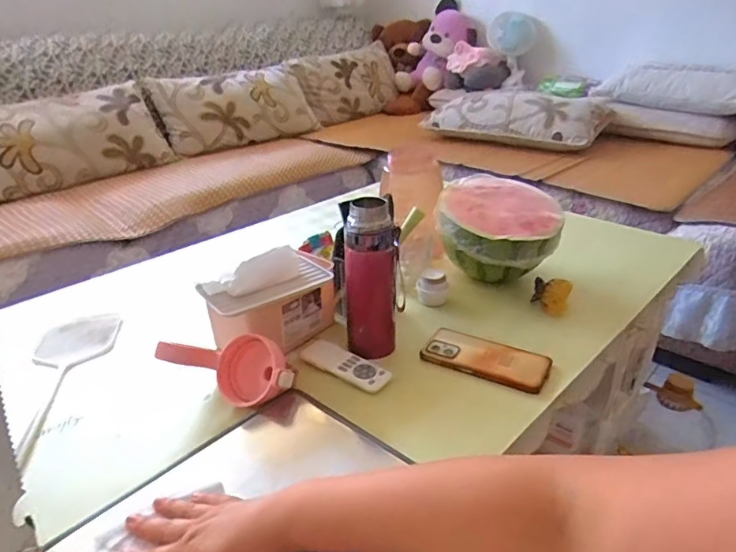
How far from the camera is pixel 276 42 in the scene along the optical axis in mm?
2302

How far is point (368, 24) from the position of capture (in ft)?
8.48

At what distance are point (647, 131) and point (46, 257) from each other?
190.4cm

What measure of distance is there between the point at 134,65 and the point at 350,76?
895 mm

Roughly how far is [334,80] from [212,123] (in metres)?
0.63

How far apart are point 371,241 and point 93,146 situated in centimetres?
143.6

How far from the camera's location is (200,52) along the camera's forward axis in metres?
2.13

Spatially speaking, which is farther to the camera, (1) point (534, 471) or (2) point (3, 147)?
(2) point (3, 147)

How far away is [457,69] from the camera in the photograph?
2312 mm

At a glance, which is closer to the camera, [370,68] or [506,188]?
[506,188]

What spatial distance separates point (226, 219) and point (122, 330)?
78.8cm

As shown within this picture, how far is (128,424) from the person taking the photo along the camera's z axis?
628 mm

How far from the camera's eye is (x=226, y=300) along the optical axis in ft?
2.20

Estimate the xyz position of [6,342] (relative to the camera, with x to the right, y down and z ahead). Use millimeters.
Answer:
(-532, 98, 775)

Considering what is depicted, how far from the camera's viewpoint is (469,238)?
0.80 meters

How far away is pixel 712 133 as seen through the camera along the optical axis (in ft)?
5.63

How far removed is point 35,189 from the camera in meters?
1.57

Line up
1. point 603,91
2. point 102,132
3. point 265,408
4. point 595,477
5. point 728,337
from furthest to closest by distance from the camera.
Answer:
point 603,91, point 102,132, point 728,337, point 265,408, point 595,477

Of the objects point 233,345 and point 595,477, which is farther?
point 233,345

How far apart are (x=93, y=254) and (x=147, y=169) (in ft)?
1.79

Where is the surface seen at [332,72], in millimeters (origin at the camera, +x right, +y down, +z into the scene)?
(-156, -894, 2304)

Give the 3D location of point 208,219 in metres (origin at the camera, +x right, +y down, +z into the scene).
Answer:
(-0.463, -0.164, 1.523)

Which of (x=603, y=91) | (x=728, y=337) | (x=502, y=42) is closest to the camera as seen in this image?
(x=728, y=337)
